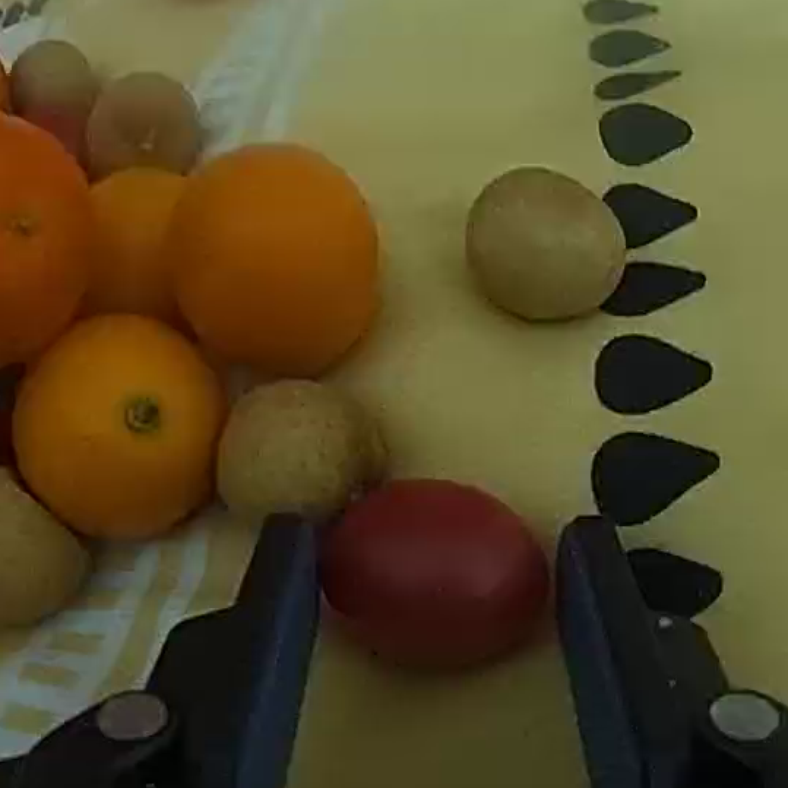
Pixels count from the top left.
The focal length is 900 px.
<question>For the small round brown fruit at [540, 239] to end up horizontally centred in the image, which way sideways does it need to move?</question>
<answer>left</answer>
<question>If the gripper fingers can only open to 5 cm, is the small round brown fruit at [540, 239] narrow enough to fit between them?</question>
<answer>yes</answer>
